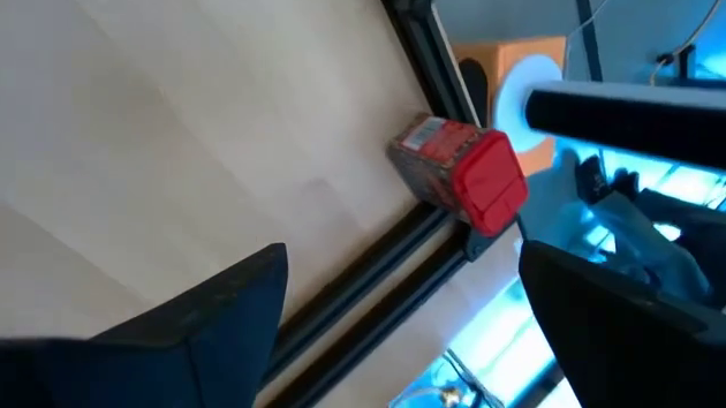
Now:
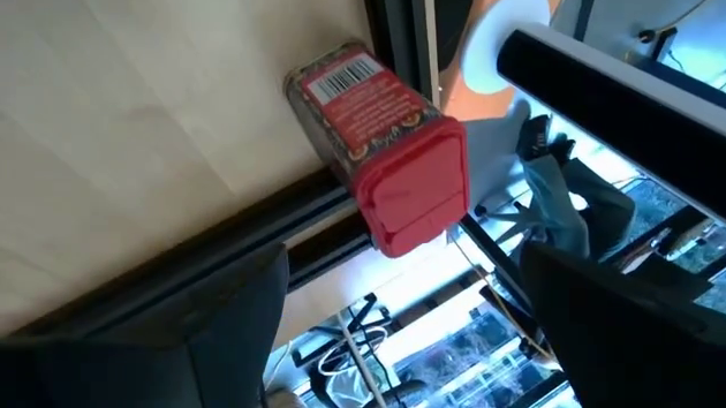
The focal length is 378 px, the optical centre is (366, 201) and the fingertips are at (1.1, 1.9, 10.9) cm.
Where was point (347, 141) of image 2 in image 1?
[439, 160]
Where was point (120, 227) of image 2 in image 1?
[301, 265]
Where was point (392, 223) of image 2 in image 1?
[481, 202]
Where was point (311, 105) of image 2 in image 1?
[409, 152]
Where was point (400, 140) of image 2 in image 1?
[470, 147]
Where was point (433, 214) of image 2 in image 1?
[505, 195]
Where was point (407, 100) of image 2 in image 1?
[466, 130]
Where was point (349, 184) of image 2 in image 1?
[445, 192]
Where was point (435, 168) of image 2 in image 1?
[497, 162]
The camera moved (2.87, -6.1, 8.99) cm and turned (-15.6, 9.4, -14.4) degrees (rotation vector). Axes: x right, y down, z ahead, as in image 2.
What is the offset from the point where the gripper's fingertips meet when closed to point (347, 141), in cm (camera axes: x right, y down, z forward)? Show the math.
Match in image 1: (439, 160)
Lens distortion: small
With the camera's turn undone = (439, 160) rotated by (15.6, -9.4, 14.4) degrees = (400, 66)
Disparity in y = 66 − 141 = -75 px
Pixels from centre = 66 − 201 = -135 px
Depth = (focal length × move down − pixels from centre × move ahead) / disparity = (378 × (-6.1) − (-135) × 8.99) / (-75) = (-2305.8 − (-1213.65)) / (-75) = -1092.15 / (-75) = 14.6 cm
Right of the camera = (x − centre x) × depth / focal length = (347 − 366) × 14.6 / 378 = -0.7 cm
Down from the camera = (y − centre y) × depth / focal length = (141 − 201) × 14.6 / 378 = -2.3 cm
Offset = (right, down, depth) − fingertips = (-0.7, -2.3, 14.6) − (1.1, 1.9, 10.9) = (-1.8, -4.2, 3.7) cm
Is that point where the fingertips would close? no
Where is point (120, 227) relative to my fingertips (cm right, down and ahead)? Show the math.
Match in image 1: (301, 265)
Lens distortion: small
With the camera's turn undone = (301, 265) rotated by (15.6, -9.4, 14.4) degrees = (234, 136)
Disparity in x = 234 − 120 = 114 px
Pixels from centre = 234 − 366 = -132 px
Depth = (focal length × move right − pixels from centre × move ahead) / disparity = (378 × 2.87 − (-132) × 8.99) / 114 = (1084.86 − (-1186.68)) / 114 = 2271.54 / 114 = 19.9 cm
Right of the camera ≈ -13.1 cm
Down from the camera ≈ 1.4 cm
Offset = (right, down, depth) − fingertips = (-13.1, 1.4, 19.9) − (1.1, 1.9, 10.9) = (-14.2, -0.5, 9.0) cm
Is that point where the fingertips would close? no
